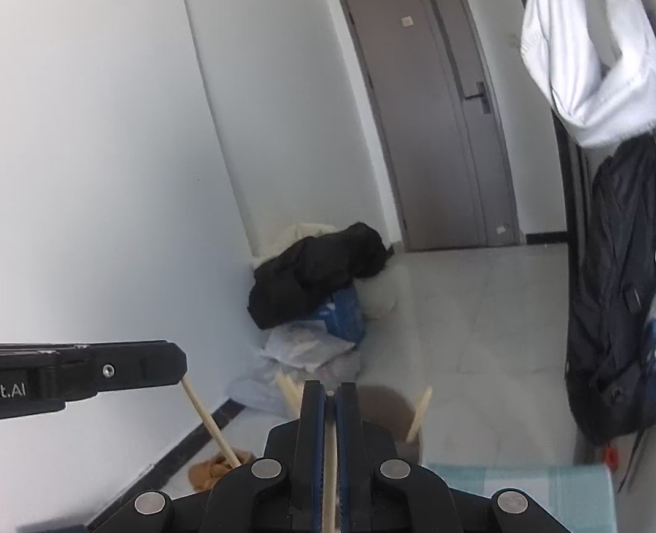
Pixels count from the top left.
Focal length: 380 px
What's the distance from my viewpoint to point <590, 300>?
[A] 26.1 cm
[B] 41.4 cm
[B]

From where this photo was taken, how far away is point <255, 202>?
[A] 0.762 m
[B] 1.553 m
[B]

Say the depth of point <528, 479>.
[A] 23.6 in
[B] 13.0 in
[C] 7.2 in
[B]

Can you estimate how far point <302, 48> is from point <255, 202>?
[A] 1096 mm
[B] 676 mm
[A]

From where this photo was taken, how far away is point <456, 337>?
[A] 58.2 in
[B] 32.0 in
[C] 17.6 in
[A]

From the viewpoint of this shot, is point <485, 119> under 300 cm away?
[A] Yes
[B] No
[A]

